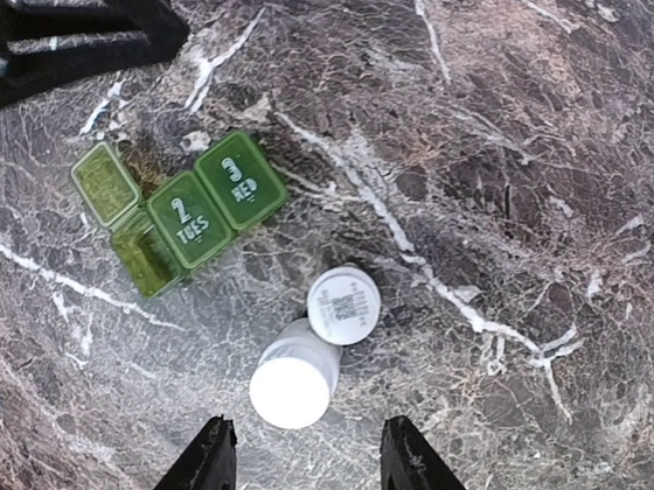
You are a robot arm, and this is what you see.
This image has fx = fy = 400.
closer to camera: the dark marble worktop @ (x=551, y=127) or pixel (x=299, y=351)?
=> That would be pixel (x=299, y=351).
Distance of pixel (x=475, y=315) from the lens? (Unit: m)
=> I'd say 0.187 m.
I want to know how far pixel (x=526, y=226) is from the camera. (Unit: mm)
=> Its depth is about 184 mm.
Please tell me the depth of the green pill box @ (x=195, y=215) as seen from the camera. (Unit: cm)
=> Roughly 17.1 cm.
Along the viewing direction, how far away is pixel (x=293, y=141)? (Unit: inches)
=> The camera is 7.5 in from pixel (x=293, y=141).
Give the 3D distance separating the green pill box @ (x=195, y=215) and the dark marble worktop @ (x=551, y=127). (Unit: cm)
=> Somewhere around 18.3 cm.
